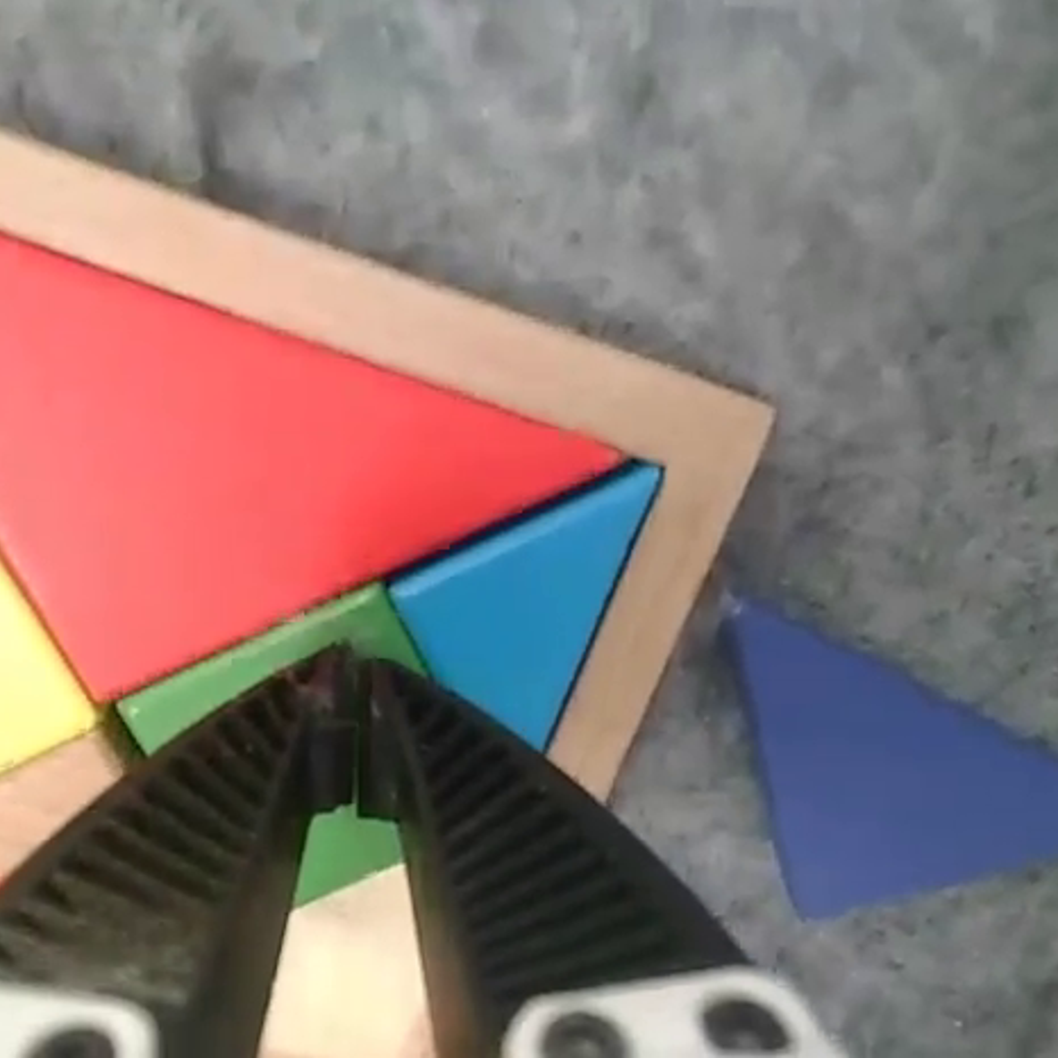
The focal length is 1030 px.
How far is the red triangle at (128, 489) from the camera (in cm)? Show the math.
Real size ≈ 4.4 cm
Edge pixels: (70, 658), (194, 302)
Apparent size = √((194 − 70)² + (658 − 302)²) = 377 px
Depth = focal length × real size / apparent size = 1030 × 4.4 / 377 = 12.0 cm
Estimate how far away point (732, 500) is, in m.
0.118
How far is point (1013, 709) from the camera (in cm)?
13.4
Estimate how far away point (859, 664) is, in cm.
12.8
